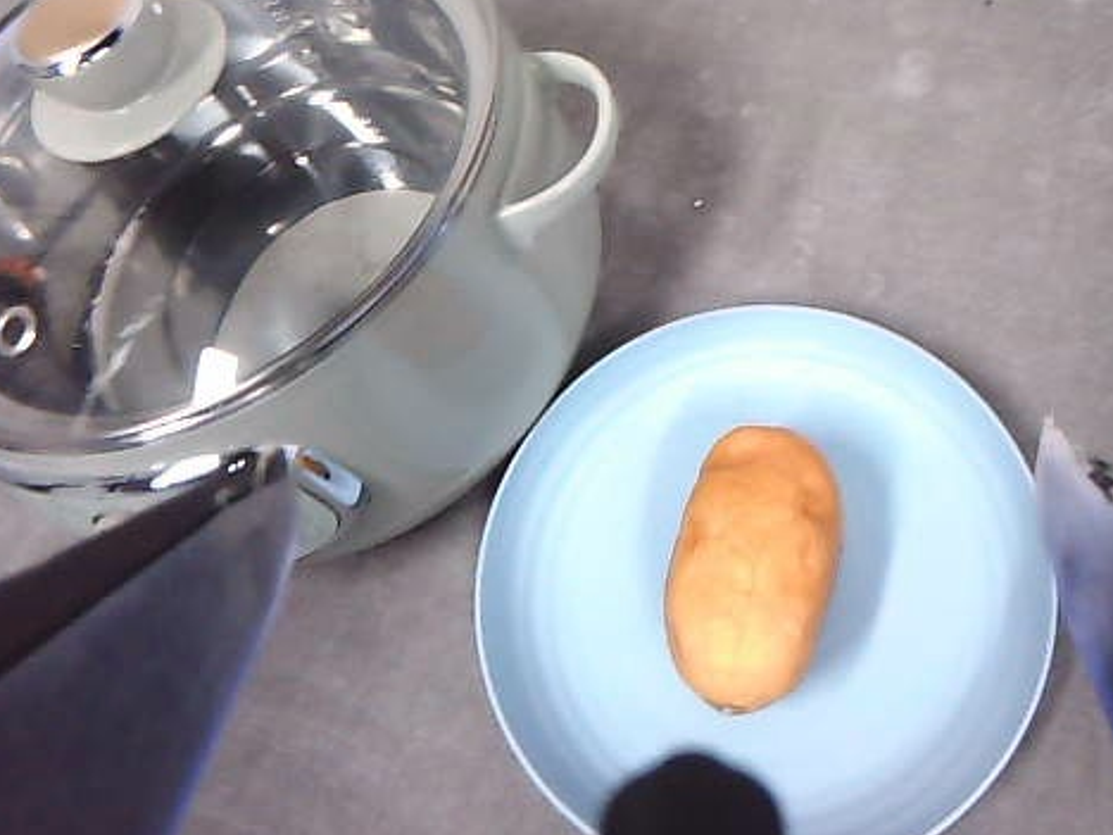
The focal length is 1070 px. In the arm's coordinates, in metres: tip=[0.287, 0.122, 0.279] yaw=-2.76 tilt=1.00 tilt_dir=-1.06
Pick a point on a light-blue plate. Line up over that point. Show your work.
Light-blue plate: pixel (907, 714)
Where the gripper would land: (822, 820)
Error right in the picture ≈ 0.030 m
Error up in the picture ≈ 0.030 m
Picture right, in the arm's axes = (cos(yaw), sin(yaw)) = (cos(-2.76), sin(-2.76)) = (-0.928, -0.372)
Picture up, in the arm's axes = (-sin(yaw), cos(yaw)) = (0.372, -0.928)
Move = error right × picture right + error up × picture up = 0.030 × (-0.928, -0.372) + 0.030 × (0.372, -0.928) = (-0.017, -0.039) m
New position = tip + move = (0.287, 0.122) + (-0.017, -0.039) = (0.270, 0.083) m
Distance to move = √((-0.017)² + (-0.039)²) = 0.043 m
Lined up before the move (within 0.02 m)? 0.043 ≥ 0.02, so no
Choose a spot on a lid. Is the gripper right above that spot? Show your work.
Lid: pixel (141, 177)
Where the gripper would land: (822, 820)
Error right in the picture ≈ -0.267 m
Error up in the picture ≈ 0.241 m
Picture right, in the arm's axes = (cos(yaw), sin(yaw)) = (cos(-2.76), sin(-2.76)) = (-0.928, -0.372)
Picture up, in the arm's axes = (-sin(yaw), cos(yaw)) = (0.372, -0.928)
Move = error right × picture right + error up × picture up = -0.267 × (-0.928, -0.372) + 0.241 × (0.372, -0.928) = (0.337, -0.124) m
New position = tip + move = (0.287, 0.122) + (0.337, -0.124) = (0.624, -0.002) m
Distance to move = √(0.337² + (-0.124)²) = 0.359 m
Lined up (within 0.02 m)? 0.359 ≥ 0.02, so no
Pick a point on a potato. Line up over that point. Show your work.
Potato: pixel (759, 541)
Where the gripper would land: (822, 820)
Error right in the picture ≈ -0.011 m
Error up in the picture ≈ 0.070 m
Picture right, in the arm's axes = (cos(yaw), sin(yaw)) = (cos(-2.76), sin(-2.76)) = (-0.928, -0.372)
Picture up, in the arm's axes = (-sin(yaw), cos(yaw)) = (0.372, -0.928)
Move = error right × picture right + error up × picture up = -0.011 × (-0.928, -0.372) + 0.070 × (0.372, -0.928) = (0.036, -0.061) m
New position = tip + move = (0.287, 0.122) + (0.036, -0.061) = (0.323, 0.061) m
Distance to move = √(0.036² + (-0.061)²) = 0.071 m
Lined up before the move (within 0.02 m)? 0.071 ≥ 0.02, so no
